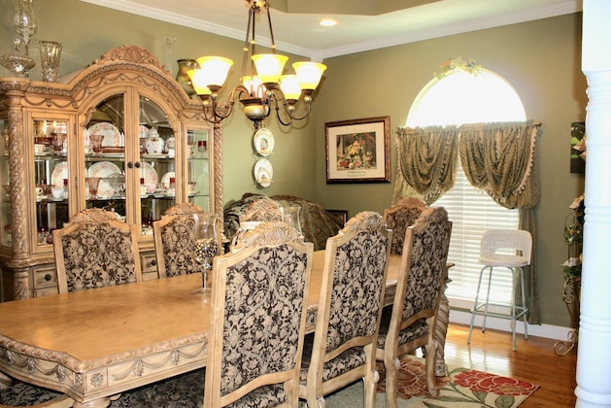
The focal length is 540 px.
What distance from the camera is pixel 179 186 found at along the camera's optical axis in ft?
13.6

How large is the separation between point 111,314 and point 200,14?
3.09 m

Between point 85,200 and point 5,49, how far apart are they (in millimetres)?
1132

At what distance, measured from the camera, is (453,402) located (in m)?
3.25

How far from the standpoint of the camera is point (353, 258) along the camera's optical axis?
231 cm

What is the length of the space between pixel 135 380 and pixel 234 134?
3.61m

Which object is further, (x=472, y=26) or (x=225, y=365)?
(x=472, y=26)

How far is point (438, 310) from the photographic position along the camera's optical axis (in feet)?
10.8

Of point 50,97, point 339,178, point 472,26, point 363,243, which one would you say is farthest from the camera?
point 339,178

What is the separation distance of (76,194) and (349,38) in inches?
122

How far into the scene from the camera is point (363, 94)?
564 centimetres

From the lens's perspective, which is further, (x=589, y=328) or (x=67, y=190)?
(x=67, y=190)

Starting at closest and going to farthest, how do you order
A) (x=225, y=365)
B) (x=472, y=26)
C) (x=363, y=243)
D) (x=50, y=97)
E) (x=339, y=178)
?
(x=225, y=365), (x=363, y=243), (x=50, y=97), (x=472, y=26), (x=339, y=178)

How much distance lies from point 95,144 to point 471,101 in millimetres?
3312

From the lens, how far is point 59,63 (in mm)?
3759

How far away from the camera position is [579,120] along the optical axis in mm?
4326

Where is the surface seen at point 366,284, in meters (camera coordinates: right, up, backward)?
(0.28, -0.36, -2.43)

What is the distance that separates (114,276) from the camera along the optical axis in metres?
2.88

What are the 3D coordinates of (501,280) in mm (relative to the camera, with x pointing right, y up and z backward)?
(1773, -689, -4866)

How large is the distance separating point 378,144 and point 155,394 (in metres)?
3.91

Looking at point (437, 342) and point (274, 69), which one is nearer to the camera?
point (274, 69)

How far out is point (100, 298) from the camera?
2.49 meters

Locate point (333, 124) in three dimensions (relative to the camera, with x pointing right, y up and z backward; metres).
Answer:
(0.31, 0.87, -5.89)
